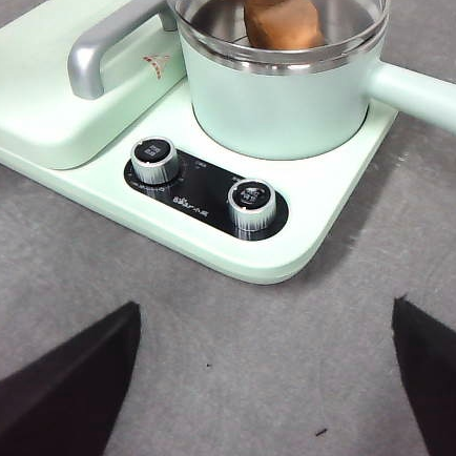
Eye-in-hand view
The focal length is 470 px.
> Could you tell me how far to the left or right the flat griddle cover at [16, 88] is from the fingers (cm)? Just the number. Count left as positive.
+19.7
